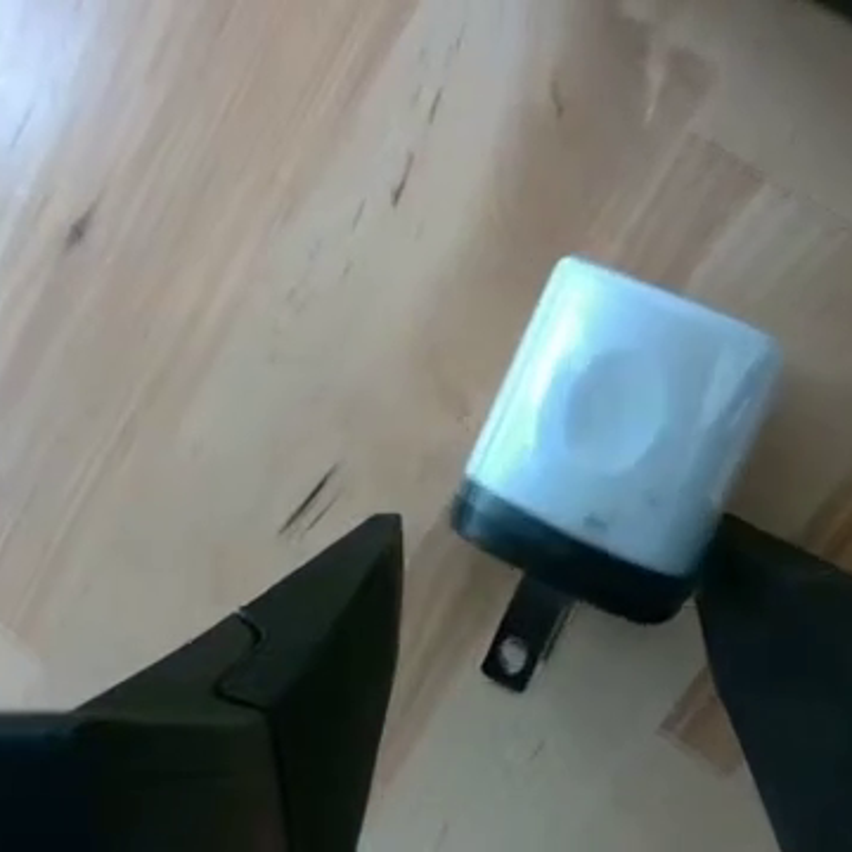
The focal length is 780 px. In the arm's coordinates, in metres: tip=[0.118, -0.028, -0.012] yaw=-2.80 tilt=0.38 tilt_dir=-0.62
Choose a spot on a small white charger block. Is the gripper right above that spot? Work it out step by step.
Small white charger block: pixel (633, 398)
Going straight down, the gripper lands at: (566, 551)
Gap right in the picture ≈ 0.010 m
Gap up in the picture ≈ 0.022 m
Picture right, in the arm's axes = (cos(yaw), sin(yaw)) = (cos(-2.80), sin(-2.80)) = (-0.942, -0.335)
Picture up, in the arm's axes = (-sin(yaw), cos(yaw)) = (0.335, -0.942)
Move = gap right · picture right + gap up · picture up = 0.010 · (-0.942, -0.335) + 0.022 · (0.335, -0.942) = (-0.002, -0.024) m
Target = tip + move = (0.118, -0.028) + (-0.002, -0.024) = (0.116, -0.052) m
Length of the move = √((-0.002)² + (-0.024)²) = 0.024 m
Lined up (within 0.02 m)? 0.024 ≥ 0.02, so no
